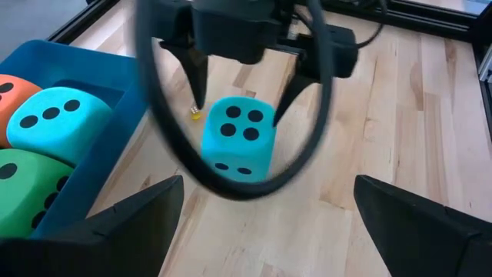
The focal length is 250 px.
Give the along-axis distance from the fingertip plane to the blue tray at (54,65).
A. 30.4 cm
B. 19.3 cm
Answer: A
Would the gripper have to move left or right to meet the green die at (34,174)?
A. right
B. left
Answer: B
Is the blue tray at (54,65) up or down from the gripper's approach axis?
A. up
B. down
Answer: A
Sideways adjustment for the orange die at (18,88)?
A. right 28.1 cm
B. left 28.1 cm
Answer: B
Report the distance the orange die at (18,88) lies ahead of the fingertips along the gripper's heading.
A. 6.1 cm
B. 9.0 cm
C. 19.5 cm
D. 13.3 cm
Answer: C
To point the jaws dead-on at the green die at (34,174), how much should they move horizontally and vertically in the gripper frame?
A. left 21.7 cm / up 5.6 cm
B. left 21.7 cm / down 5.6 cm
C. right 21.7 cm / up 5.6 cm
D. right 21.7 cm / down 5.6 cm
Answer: B
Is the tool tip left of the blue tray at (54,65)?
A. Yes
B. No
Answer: B
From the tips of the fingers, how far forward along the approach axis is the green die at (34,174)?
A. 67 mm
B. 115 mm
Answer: B
